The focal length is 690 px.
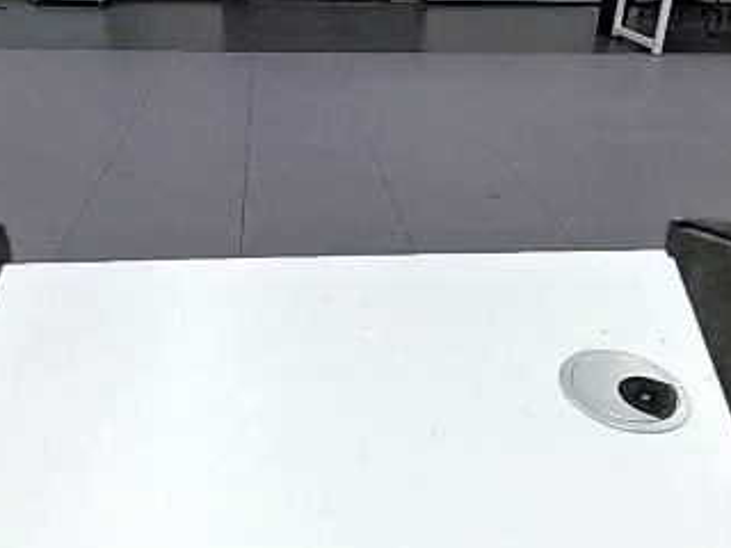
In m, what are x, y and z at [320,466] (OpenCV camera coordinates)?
(-0.020, 0.088, 0.323)

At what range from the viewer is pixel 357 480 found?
31.6 cm

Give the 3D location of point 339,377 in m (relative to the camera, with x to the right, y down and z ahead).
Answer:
(-0.014, 0.056, 0.379)

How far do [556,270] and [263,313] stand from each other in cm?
20.8

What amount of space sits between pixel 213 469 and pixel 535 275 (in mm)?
262

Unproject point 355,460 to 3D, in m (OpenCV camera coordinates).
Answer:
(-0.005, 0.085, 0.326)

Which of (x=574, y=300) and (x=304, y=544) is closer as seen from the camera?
(x=304, y=544)

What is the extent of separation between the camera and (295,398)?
1.192ft

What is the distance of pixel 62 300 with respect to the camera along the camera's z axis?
434 millimetres

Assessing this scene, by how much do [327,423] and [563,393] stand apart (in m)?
0.13

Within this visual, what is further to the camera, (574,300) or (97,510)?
(574,300)

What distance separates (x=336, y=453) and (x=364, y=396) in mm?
43

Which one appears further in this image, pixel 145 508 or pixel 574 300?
pixel 574 300

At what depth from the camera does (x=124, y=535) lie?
28.8cm

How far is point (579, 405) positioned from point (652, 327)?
100mm

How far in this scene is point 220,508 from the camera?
30.1 centimetres

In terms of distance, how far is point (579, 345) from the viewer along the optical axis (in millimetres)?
409

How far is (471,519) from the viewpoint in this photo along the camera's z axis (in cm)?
29.7

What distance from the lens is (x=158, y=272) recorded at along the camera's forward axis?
46.4cm

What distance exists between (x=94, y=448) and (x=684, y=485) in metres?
0.27

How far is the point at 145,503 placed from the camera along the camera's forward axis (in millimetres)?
303
